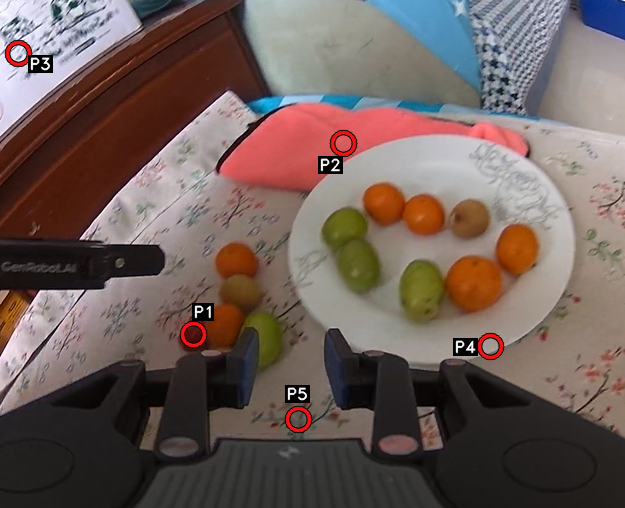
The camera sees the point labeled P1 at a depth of 251 mm.
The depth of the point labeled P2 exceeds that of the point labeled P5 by 129 mm.
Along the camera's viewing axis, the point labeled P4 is 184 mm out.
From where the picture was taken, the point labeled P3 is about 282 mm away.
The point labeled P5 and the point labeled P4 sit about 117 mm from each other.
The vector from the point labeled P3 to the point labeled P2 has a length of 392 mm.
